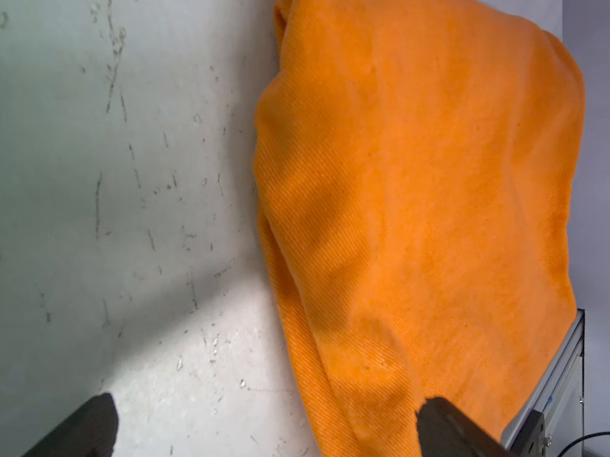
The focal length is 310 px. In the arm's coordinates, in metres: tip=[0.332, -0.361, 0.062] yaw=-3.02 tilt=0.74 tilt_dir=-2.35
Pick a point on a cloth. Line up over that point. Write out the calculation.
Cloth: pixel (421, 108)
Spot straight below the gripper: (219, 366)
Gap right in the picture ≈ 0.093 m
Gap up in the picture ≈ 0.105 m
Picture right, in the arm's axes = (cos(yaw), sin(yaw)) = (cos(-3.02), sin(-3.02)) = (-0.993, -0.121)
Picture up, in the arm's axes = (-sin(yaw), cos(yaw)) = (0.121, -0.993)
Move = gap right × picture right + gap up × picture up = 0.093 × (-0.993, -0.121) + 0.105 × (0.121, -0.993) = (-0.080, -0.116) m
Goal = tip + move = (0.332, -0.361) + (-0.080, -0.116) = (0.252, -0.477) m
Length of the move = √((-0.080)² + (-0.116)²) = 0.141 m
Lined up before the move (within 0.02 m)? 0.141 ≥ 0.02, so no
